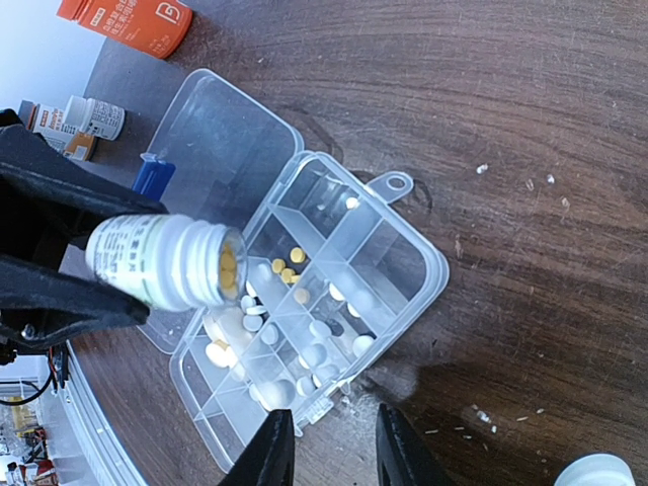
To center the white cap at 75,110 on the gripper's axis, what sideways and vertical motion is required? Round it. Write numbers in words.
Twenty-three centimetres left, ten centimetres up.
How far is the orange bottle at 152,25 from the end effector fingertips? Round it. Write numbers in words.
Twenty-eight centimetres.
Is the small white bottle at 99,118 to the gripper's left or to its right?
Left.
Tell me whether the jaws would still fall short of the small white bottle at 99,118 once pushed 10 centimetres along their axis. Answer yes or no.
Yes.
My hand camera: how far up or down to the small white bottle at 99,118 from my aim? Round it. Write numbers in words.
Nine centimetres up.
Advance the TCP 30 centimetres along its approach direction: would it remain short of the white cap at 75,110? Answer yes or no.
No.
